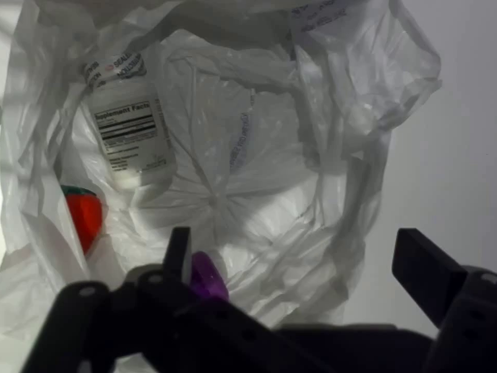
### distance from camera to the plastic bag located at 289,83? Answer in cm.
30.5 centimetres

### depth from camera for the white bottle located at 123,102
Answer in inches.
9.3 inches

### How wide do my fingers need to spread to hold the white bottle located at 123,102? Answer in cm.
4.3 centimetres

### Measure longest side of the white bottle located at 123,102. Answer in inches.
3.2 inches

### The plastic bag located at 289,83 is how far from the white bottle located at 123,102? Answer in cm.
13.7 centimetres

